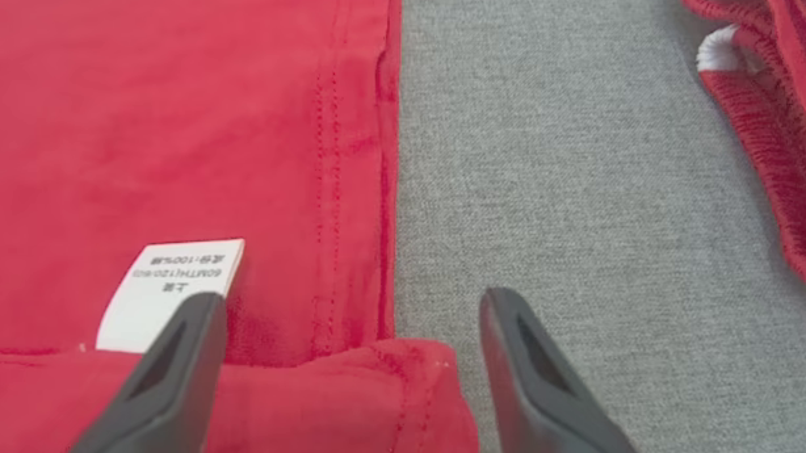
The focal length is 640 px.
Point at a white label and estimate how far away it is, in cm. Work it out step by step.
Pixel: (177, 271)
Opposite edges: (97, 332), (230, 240)
Size in pixels = sqrt((230 - 97)^2 + (332 - 240)^2) = 162 px
Physical size: about 3.8 cm
Depth = focal length * physical size / size in pixels = 640 * 3.8 / 162 = 15.0 cm
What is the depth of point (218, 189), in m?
0.177
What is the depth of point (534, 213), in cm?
17.7
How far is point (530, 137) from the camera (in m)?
0.190
